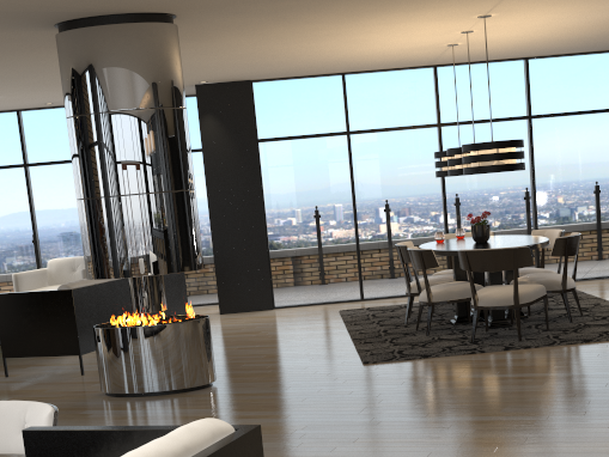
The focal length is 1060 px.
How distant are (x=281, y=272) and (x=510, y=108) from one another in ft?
11.1

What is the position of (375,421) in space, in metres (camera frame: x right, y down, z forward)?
(0.42, 1.16, 6.28)

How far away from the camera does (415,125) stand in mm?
12934

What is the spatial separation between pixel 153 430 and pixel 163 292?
193 inches

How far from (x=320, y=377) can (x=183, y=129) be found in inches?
82.2

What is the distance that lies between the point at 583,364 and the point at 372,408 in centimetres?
179

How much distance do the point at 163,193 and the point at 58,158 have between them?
673cm

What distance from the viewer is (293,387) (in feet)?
25.2

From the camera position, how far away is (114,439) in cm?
321

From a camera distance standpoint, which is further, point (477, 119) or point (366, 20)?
point (477, 119)

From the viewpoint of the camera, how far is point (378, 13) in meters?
8.65

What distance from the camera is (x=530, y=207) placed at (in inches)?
511

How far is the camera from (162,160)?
7.78 metres

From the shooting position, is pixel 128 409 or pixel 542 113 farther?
pixel 542 113

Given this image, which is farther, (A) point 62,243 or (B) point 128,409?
(A) point 62,243

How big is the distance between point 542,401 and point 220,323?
6.09 metres

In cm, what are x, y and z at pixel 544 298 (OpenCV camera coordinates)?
(208, 60, 905)

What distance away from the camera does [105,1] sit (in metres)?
7.23

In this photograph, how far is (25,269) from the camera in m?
14.2

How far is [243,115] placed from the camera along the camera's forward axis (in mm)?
12811

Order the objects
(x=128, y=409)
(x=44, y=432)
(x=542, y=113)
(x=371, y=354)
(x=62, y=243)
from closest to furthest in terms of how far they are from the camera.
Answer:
(x=44, y=432)
(x=128, y=409)
(x=371, y=354)
(x=542, y=113)
(x=62, y=243)

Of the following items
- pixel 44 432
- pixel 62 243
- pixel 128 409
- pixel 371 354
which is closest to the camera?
pixel 44 432

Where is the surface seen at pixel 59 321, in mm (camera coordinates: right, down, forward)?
(-2111, 805, 9179)
